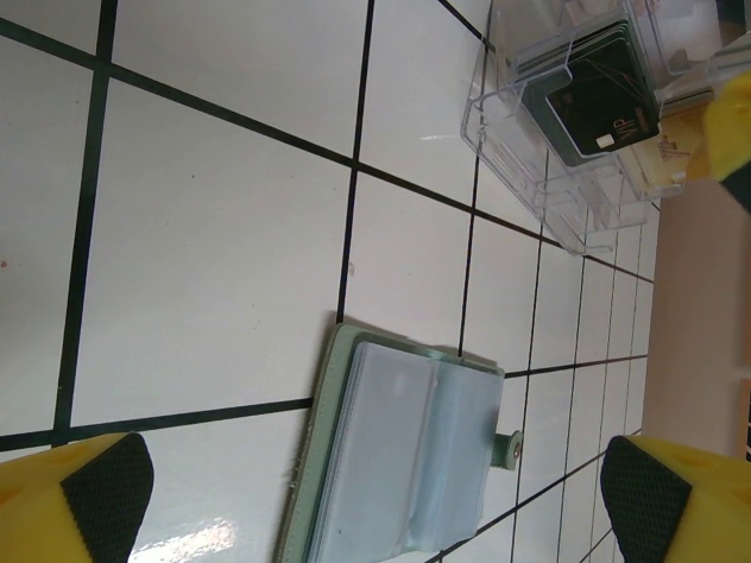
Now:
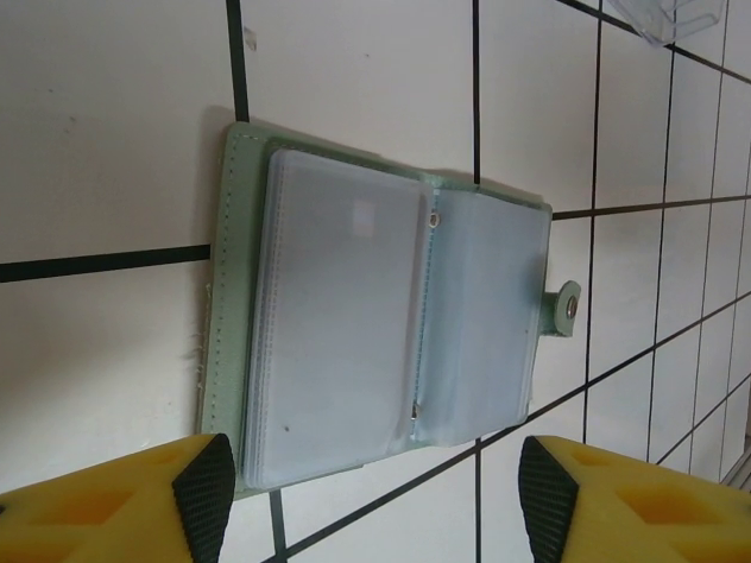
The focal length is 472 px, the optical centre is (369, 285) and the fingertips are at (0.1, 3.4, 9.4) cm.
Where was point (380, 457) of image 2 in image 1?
[385, 559]
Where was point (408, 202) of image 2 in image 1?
[424, 374]
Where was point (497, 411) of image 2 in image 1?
[461, 525]
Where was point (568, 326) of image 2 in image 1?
[513, 463]
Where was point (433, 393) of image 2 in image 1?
[422, 511]
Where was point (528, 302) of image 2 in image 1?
[485, 442]
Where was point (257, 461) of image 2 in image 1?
[319, 556]
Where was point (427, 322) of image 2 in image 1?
[424, 456]
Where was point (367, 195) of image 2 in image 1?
[404, 370]
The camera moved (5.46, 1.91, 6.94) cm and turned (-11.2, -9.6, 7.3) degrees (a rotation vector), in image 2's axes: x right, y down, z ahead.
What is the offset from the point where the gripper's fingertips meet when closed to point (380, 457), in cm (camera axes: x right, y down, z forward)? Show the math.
Same point in image 1: (385, 559)
Lens distortion: small
Corrected for the turn = (385, 559) rotated by (11.2, 9.6, -7.3) degrees = (488, 443)
Disparity in x = 488 - 380 = 108 px
Pixels from centre = 488 - 369 = 119 px
Depth = (focal length * move right - pixels from centre * move ahead) / disparity = (472 * 5.46 - 119 * 6.94) / 108 = (2577.12 - 825.86) / 108 = 1751.26 / 108 = 16.2 cm
Right of the camera = (x - centre x) * depth / focal length = (380 - 369) * 16.2 / 472 = 0.4 cm
Down from the camera = (y - centre y) * depth / focal length = (457 - 285) * 16.2 / 472 = 5.9 cm
Offset = (right, down, depth) - fingertips = (0.4, 5.9, 16.2) - (0.1, 3.4, 9.4) = (0.3, 2.5, 6.8) cm
Between the fingers? no
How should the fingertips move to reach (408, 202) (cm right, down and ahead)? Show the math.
Same point in image 1: (424, 374)
Lens distortion: small
Corrected for the turn = (424, 374) rotated by (11.2, 9.6, -7.3) degrees = (510, 269)
Disparity in x = 510 - 408 = 102 px
Pixels from centre = 510 - 369 = 141 px
Depth = (focal length * move right - pixels from centre * move ahead) / disparity = (472 * 5.46 - 141 * 6.94) / 102 = (2577.12 - 978.54) / 102 = 1598.58 / 102 = 15.7 cm
Right of the camera = (x - centre x) * depth / focal length = (408 - 369) * 15.7 / 472 = 1.3 cm
Down from the camera = (y - centre y) * depth / focal length = (202 - 285) * 15.7 / 472 = -2.8 cm
Offset = (right, down, depth) - fingertips = (1.3, -2.8, 15.7) - (0.1, 3.4, 9.4) = (1.2, -6.2, 6.3) cm
Between the fingers? no
